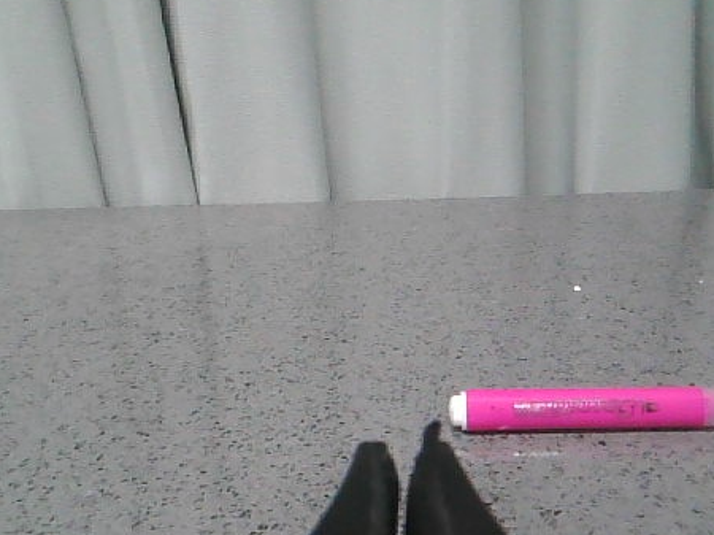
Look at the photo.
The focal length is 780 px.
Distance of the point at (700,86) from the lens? 619 millimetres.
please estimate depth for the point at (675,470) 276 millimetres.
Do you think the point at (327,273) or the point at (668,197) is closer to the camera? The point at (327,273).
